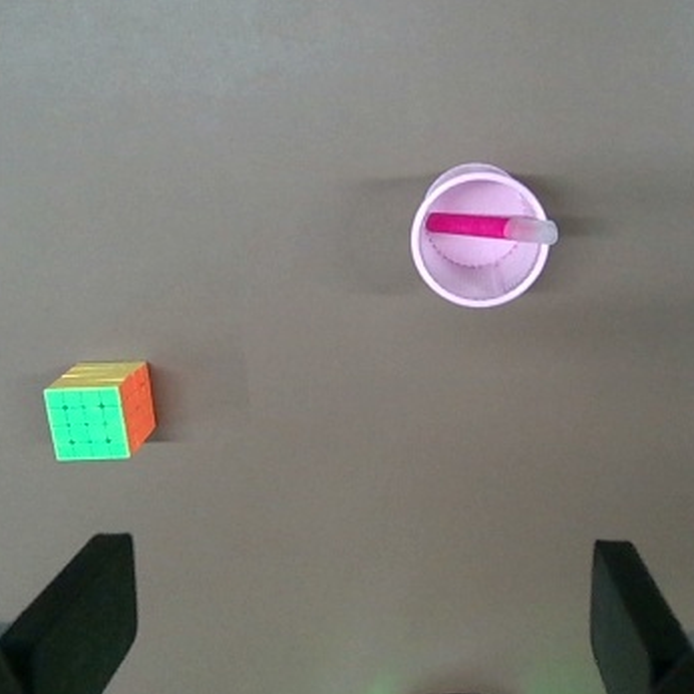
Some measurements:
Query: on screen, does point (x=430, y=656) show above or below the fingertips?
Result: Point (x=430, y=656) appears below the fingertips in the image.
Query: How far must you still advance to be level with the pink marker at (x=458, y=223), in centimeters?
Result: Moving straight along its axis, the tool tip reaches the level of the pink marker at (x=458, y=223) after 39.9 centimeters.
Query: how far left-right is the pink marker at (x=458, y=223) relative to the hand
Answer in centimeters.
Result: To line the gripper up with the pink marker at (x=458, y=223), it needs to move 4.2 centimeters right.
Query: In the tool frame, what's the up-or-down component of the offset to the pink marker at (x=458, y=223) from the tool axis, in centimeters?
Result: The up/down move of the end effector in its own frame that lines it up with the pink marker at (x=458, y=223) is 7.6 centimeters up.
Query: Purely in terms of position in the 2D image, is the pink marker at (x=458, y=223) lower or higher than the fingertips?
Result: In the 2D image, the pink marker at (x=458, y=223) appears higher than the fingertips.
